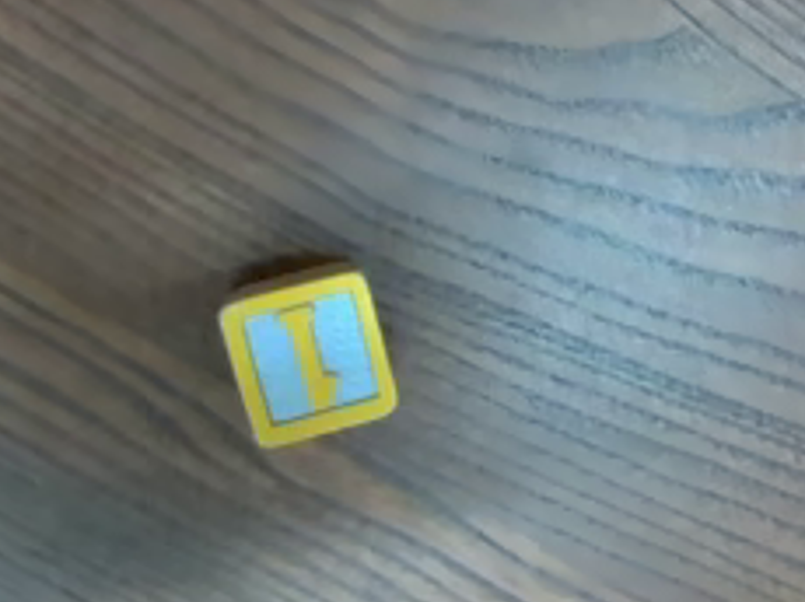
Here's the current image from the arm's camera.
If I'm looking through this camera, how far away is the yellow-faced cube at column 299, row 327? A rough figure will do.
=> 22 cm
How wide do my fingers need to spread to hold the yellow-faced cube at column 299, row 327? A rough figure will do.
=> 3 cm
